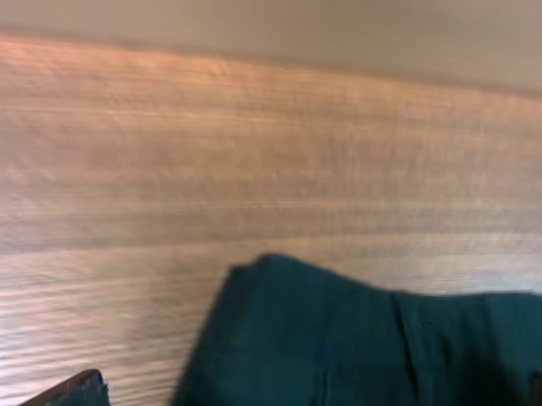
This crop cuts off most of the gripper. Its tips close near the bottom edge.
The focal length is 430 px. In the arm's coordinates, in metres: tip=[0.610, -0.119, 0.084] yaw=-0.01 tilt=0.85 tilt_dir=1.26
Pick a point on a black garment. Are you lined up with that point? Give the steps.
Black garment: at (353, 380)
Where the gripper would land if lowered vertically: (247, 392)
Gap right in the picture ≈ 0.047 m
Gap up in the picture ≈ 0.005 m
Picture right, in the arm's axes = (cos(yaw), sin(yaw)) = (cos(-0.01), sin(-0.01)) = (1.000, -0.010)
Picture up, in the arm's axes = (-sin(yaw), cos(yaw)) = (0.010, 1.000)
Move = gap right × picture right + gap up × picture up = 0.047 × (1.000, -0.010) + 0.005 × (0.010, 1.000) = (0.047, 0.005) m
Goal = tip + move = (0.610, -0.119) + (0.047, 0.005) = (0.657, -0.114) m
Length of the move = √(0.047² + 0.005²) = 0.047 m
Lined up (within 0.02 m)? 0.047 ≥ 0.02, so no
